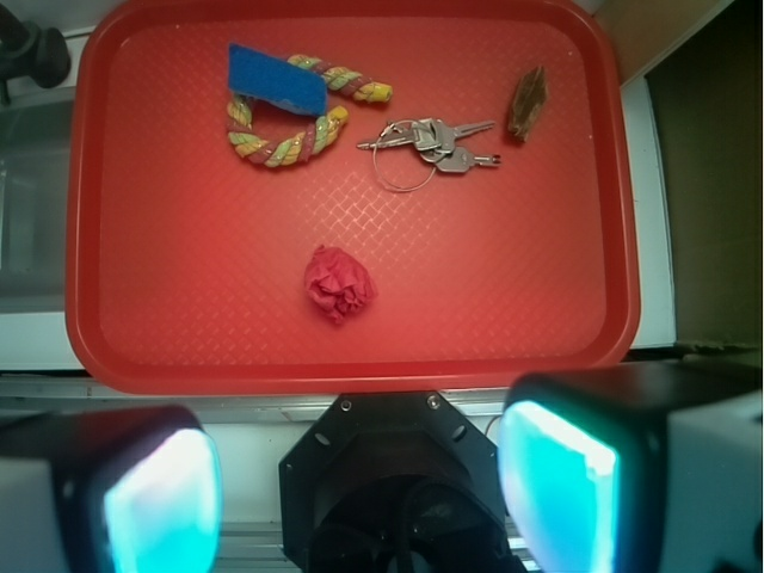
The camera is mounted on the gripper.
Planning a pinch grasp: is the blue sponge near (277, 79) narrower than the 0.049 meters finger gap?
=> yes
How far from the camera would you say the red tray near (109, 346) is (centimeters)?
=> 27.9 centimeters
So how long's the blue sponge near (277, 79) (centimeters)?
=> 6.7 centimeters
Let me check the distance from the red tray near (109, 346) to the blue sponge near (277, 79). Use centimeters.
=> 22.4 centimeters
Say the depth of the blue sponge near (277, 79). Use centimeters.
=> 26.0 centimeters
